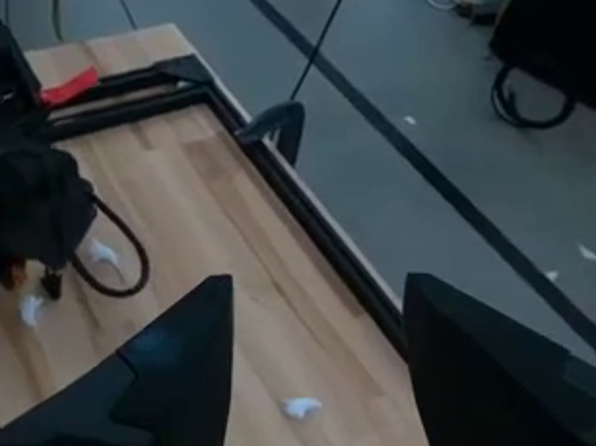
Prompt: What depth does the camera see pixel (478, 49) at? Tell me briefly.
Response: Close to 8.9 ft.

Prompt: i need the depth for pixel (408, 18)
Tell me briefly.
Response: It's roughly 9.1 ft from the lens.

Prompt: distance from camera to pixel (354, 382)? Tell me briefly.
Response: 1.9 ft or so.

